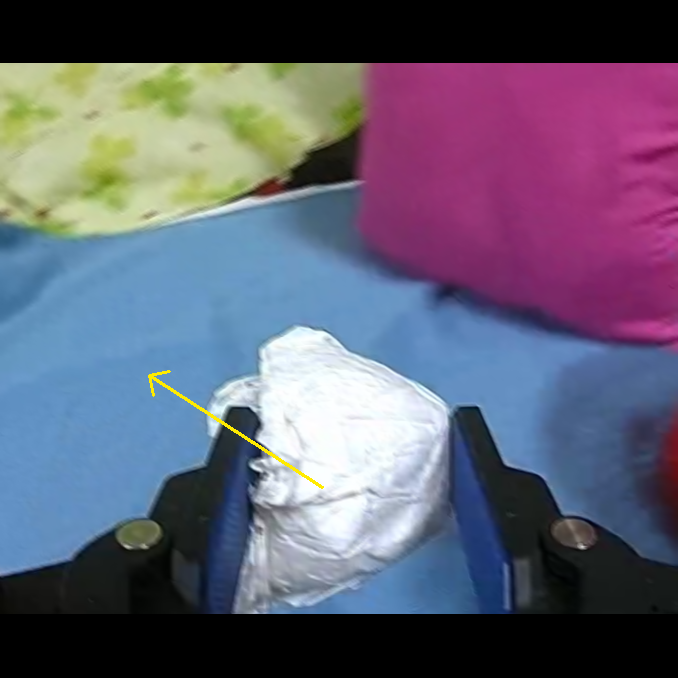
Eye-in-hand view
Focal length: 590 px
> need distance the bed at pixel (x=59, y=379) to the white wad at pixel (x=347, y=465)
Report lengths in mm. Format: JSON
{"estimate_mm": 481}
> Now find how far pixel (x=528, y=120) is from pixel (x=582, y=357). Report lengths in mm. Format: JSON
{"estimate_mm": 210}
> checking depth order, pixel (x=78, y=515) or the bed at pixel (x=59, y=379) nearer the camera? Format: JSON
{"estimate": "pixel (x=78, y=515)"}
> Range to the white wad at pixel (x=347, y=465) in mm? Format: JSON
{"estimate_mm": 104}
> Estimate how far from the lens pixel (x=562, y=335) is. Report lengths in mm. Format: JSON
{"estimate_mm": 517}
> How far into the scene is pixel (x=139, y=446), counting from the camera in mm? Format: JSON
{"estimate_mm": 437}
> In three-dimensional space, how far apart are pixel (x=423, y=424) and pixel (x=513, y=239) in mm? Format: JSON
{"estimate_mm": 400}
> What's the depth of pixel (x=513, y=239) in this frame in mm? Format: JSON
{"estimate_mm": 481}
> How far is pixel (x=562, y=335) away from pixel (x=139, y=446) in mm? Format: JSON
{"estimate_mm": 377}
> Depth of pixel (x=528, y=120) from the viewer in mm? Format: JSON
{"estimate_mm": 430}
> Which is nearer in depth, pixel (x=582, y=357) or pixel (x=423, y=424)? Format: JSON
{"estimate": "pixel (x=423, y=424)"}
